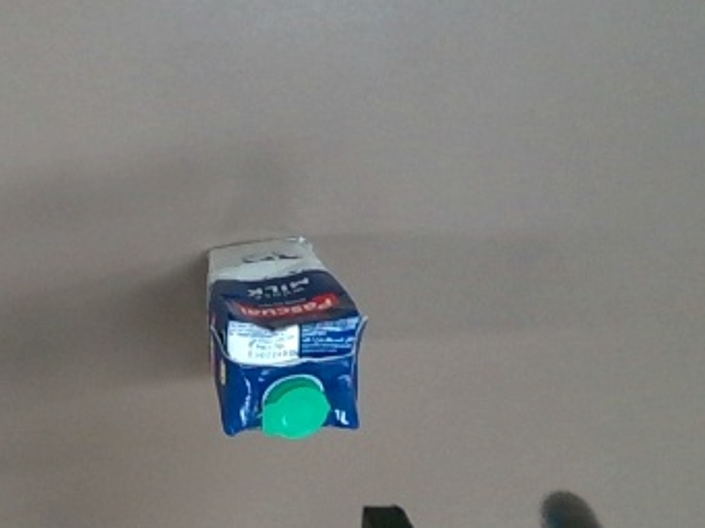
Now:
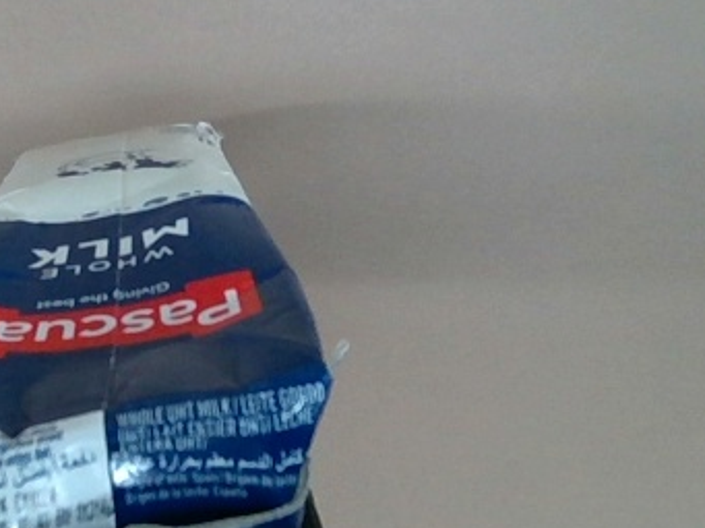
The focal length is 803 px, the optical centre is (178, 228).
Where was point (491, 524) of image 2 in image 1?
[490, 452]
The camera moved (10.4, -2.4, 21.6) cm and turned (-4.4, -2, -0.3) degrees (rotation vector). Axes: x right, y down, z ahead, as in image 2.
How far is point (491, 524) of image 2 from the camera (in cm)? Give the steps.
Match in image 1: (490, 452)
Lens distortion: small
Corrected for the turn = (490, 452) rotated by (4.4, 2, 0.3) degrees = (516, 391)
Shift in y = 391 − 524 = -133 px
Pixels from centre = 391 − 228 = 163 px
Depth = (focal length × move down − pixels from centre × move ahead) / shift = (803 × (-2.4) − 163 × 21.6) / (-133) = (-1927.2 − 3520.8) / (-133) = -5448 / (-133) = 41.0 cm
